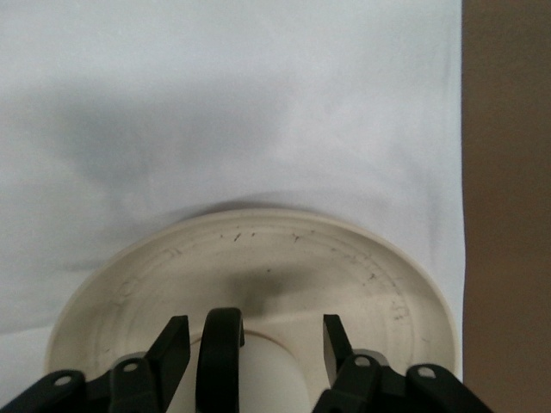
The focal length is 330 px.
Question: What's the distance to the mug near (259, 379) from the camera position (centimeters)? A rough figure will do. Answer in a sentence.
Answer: From the lens, the mug near (259, 379) is about 18 cm away.

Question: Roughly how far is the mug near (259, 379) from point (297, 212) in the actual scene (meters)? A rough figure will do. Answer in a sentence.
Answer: Measured in 3D, the distance from the mug near (259, 379) to point (297, 212) is 0.09 m.

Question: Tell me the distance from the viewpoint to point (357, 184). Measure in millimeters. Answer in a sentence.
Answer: Point (357, 184) is at a depth of 172 mm.

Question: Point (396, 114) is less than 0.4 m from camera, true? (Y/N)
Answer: Y

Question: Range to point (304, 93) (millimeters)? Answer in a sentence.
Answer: Measured from the camera, point (304, 93) is 157 mm away.

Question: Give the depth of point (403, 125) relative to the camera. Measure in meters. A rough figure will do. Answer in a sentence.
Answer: The camera sees point (403, 125) at a depth of 0.16 m.

